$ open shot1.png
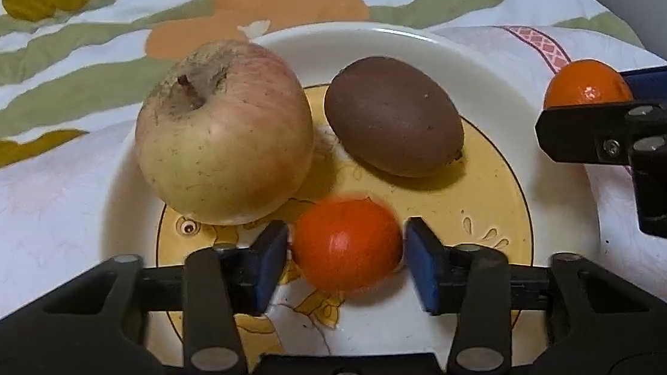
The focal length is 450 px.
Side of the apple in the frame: left.
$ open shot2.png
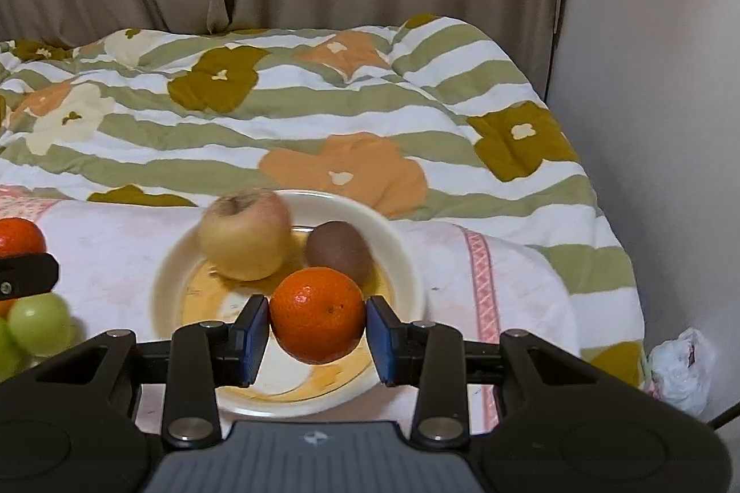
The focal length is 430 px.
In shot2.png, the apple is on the left.
